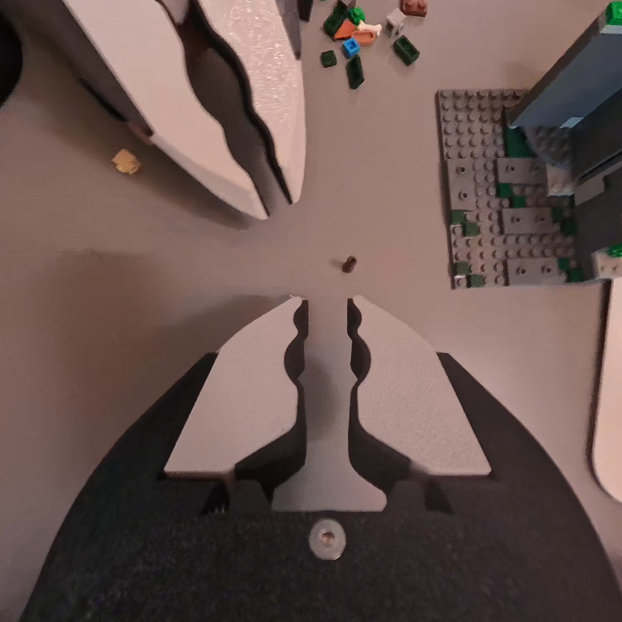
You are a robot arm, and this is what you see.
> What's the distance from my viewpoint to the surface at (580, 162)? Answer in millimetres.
183 mm
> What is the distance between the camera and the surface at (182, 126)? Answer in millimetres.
127 mm
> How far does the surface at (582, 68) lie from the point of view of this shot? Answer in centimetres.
15 cm
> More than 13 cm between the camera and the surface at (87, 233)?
Yes
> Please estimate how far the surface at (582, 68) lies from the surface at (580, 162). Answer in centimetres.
5 cm
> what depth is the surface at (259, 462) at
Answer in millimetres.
66 mm
